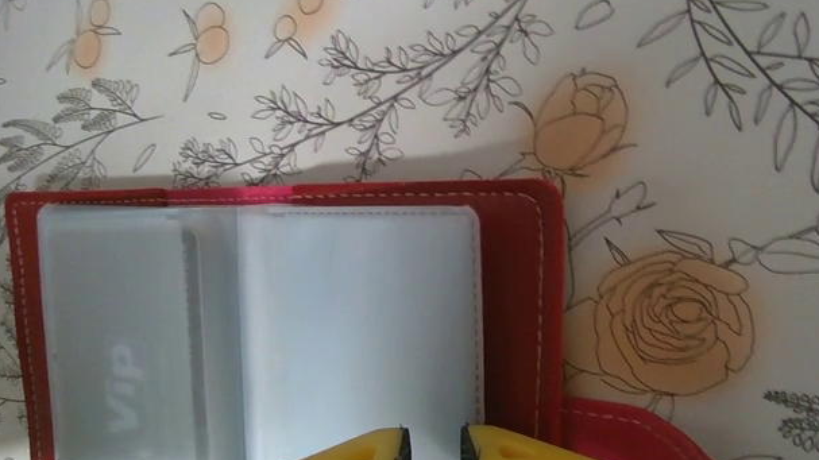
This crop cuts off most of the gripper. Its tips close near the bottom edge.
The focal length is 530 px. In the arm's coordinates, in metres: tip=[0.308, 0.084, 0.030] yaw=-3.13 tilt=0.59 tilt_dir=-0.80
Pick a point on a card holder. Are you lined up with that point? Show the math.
Card holder: at (227, 341)
Going straight down, the gripper lands at: (458, 431)
Gap right in the image ≈ -0.056 m
Gap up in the image ≈ 0.015 m
Image right, in the arm's axes = (cos(yaw), sin(yaw)) = (cos(-3.13), sin(-3.13)) = (-1.000, -0.012)
Image up, in the arm's axes = (-sin(yaw), cos(yaw)) = (0.012, -1.000)
Move = gap right × image right + gap up × image up = -0.056 × (-1.000, -0.012) + 0.015 × (0.012, -1.000) = (0.056, -0.014) m
Goal = tip + move = (0.308, 0.084) + (0.056, -0.014) = (0.364, 0.070) m
Length of the move = √(0.056² + (-0.014)²) = 0.058 m
Lined up (within 0.02 m)? 0.058 ≥ 0.02, so no
